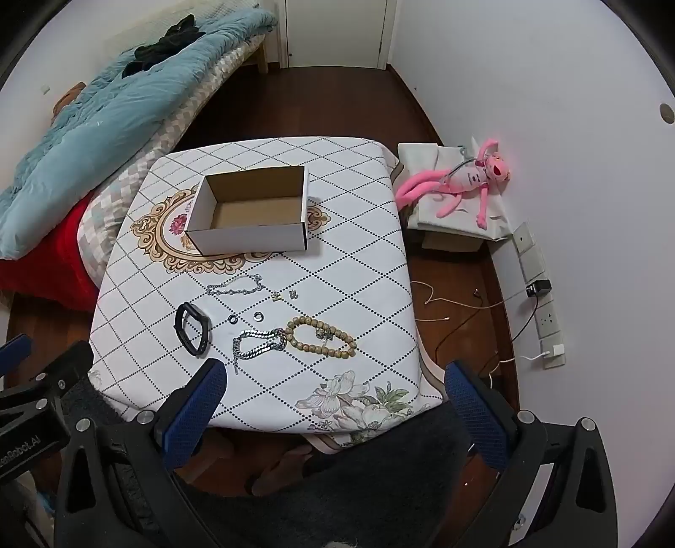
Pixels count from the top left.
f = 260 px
**Question:** Camera distance of the pink plush toy near (460, 181)? Measure in centimetres.
**Answer:** Depth: 74.2 centimeters.

**Question:** Guess how far the black wristband near (193, 329) is from the lens. Measure in centimetres.
**Answer:** Close to 33.0 centimeters.

**Question:** Find the distance between the empty white cardboard box near (249, 211) and the camera. Measure in centimetres.
**Answer:** The empty white cardboard box near (249, 211) sits about 41.3 centimeters away.

**Question:** Depth of pixel (276, 154) from the viewer? Measure in centimetres.
**Answer:** The depth is 47.9 centimeters.

**Question:** I'm wondering how far the pink plush toy near (460, 181) is from the empty white cardboard box near (249, 211). Measure in centimetres.
**Answer:** approx 68.5 centimeters

